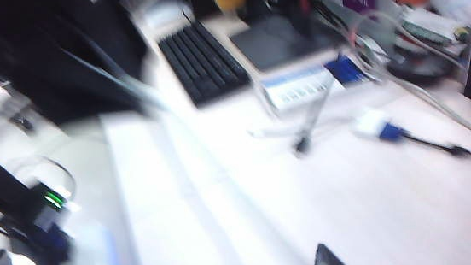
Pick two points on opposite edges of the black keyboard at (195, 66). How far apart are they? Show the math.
Physical span ≈ 13.8 cm
Edge pixels: (177, 78), (226, 48)
Apparent span = √((226 - 177)² + (78 - 48)²) = 57 px
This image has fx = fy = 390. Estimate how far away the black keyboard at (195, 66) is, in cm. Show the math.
Depth = focal length · physical span / apparent span = 390 · 13.8 / 57 = 94.4 cm
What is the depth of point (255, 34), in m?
1.018
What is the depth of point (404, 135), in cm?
63.2
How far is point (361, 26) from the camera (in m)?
0.852
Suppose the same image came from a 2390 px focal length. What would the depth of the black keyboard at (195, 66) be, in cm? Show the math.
Depth = focal length · physical span / apparent span = 2390 · 13.8 / 57 = 578.6 cm
